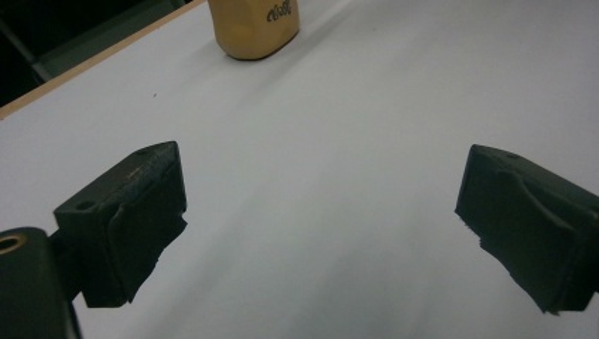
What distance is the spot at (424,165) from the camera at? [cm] About 16.7 centimetres.
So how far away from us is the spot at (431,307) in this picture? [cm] About 12.0 centimetres.
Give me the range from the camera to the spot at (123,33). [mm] About 1511 millimetres.
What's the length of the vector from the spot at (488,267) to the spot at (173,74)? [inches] About 12.0 inches.
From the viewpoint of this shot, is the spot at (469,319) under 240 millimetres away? Yep.
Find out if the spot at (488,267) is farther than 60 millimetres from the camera Yep.
